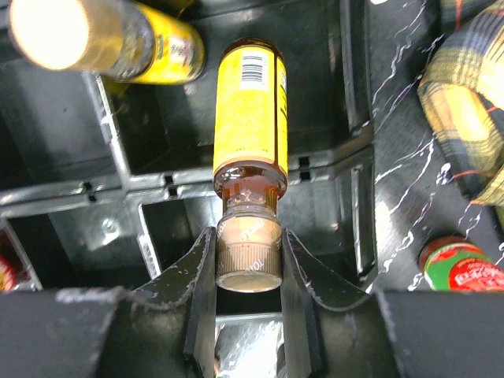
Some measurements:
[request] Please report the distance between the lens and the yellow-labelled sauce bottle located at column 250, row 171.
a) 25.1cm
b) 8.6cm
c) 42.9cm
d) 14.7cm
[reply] d
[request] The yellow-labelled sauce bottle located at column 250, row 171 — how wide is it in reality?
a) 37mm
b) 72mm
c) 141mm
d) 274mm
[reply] a
